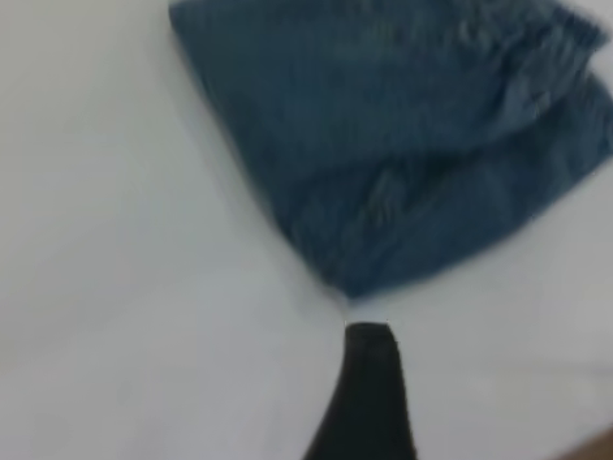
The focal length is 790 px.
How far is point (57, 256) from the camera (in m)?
0.51
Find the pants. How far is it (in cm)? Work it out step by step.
Location: (388, 104)
Endpoints: (246, 167), (568, 6)
Span in pixels = √((568 - 246)² + (167 - 6)²) = 360 px
Actual span ≈ 24.6 cm
Depth = focal length · actual span / span in pixels = 790 · 24.6 / 360 = 54.0 cm
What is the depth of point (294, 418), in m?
0.48
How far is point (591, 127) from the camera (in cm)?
55.8
